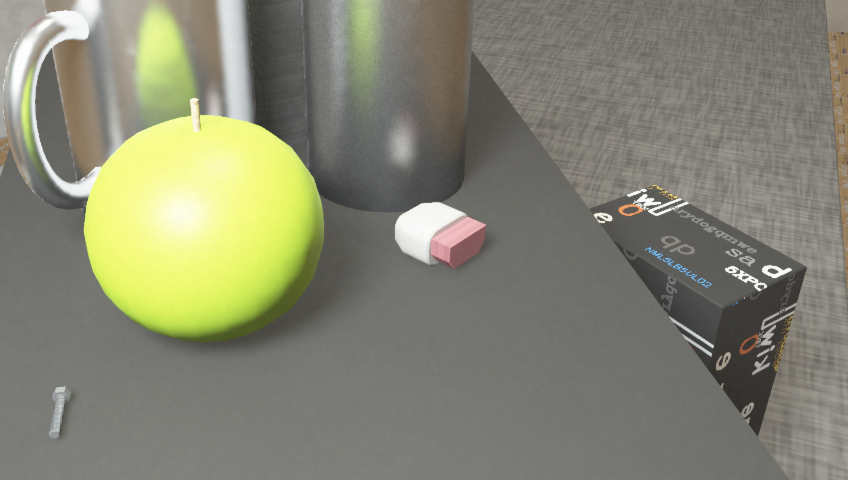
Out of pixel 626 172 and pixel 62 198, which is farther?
pixel 626 172

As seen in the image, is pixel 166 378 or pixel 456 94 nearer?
pixel 166 378

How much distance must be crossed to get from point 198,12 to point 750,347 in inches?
11.57

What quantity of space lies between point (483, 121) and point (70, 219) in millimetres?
205

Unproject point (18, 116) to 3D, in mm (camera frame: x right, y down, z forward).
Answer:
(-134, -41, 312)

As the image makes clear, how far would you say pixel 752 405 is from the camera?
1.580 feet

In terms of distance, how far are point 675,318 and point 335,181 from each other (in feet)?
0.57

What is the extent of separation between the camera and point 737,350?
443mm

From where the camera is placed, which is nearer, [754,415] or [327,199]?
[327,199]

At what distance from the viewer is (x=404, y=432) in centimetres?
28.6

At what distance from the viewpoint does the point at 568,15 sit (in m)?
1.29

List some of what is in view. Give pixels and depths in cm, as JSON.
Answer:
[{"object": "plug", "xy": [439, 234], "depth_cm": 35.8}]

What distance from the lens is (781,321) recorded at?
0.46 metres

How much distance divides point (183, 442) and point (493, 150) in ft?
0.74

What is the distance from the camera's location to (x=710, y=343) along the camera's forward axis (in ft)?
1.41

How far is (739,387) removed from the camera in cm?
46.3

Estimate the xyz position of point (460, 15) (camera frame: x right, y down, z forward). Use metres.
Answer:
(0.014, -0.088, 0.369)

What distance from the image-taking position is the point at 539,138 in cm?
95.2
